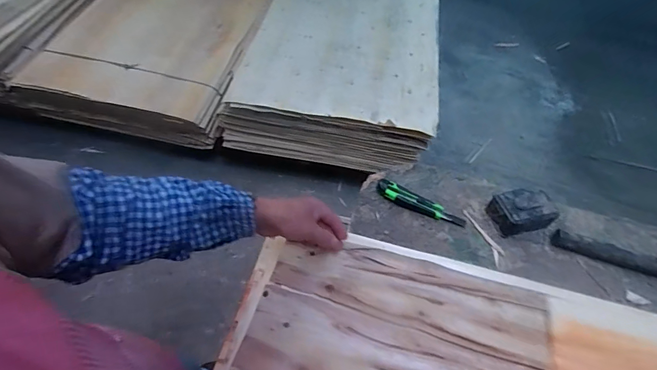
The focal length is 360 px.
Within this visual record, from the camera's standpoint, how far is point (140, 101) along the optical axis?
1.419m

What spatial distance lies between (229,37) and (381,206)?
127.0cm

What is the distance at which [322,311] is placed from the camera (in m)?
0.552

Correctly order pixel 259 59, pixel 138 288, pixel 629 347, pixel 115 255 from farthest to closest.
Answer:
1. pixel 259 59
2. pixel 138 288
3. pixel 629 347
4. pixel 115 255

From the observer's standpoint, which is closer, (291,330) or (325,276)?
(291,330)

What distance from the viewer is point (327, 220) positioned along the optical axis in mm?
551

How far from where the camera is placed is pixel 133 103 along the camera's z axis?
55.40 inches

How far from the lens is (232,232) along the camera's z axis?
478 millimetres

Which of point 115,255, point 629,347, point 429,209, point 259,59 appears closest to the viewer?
point 115,255

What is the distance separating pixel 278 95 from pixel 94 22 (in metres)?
0.888

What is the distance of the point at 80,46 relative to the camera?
1.479 meters

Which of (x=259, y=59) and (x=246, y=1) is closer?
(x=259, y=59)

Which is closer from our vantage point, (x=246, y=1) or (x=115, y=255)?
(x=115, y=255)

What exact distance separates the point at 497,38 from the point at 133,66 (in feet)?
6.952

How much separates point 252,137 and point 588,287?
1210 millimetres

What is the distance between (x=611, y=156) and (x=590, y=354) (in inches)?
69.17

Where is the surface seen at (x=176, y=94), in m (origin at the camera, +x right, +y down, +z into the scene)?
(-0.618, -0.367, 1.468)

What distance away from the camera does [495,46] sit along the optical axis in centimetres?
228.5

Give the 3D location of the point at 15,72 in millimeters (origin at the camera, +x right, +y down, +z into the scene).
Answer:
(-1188, -426, 1367)

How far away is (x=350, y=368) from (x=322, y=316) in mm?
83

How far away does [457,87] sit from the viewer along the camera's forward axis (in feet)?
6.821

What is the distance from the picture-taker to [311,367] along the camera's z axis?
0.493 m

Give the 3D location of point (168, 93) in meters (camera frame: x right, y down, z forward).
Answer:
(-0.651, -0.373, 1.465)
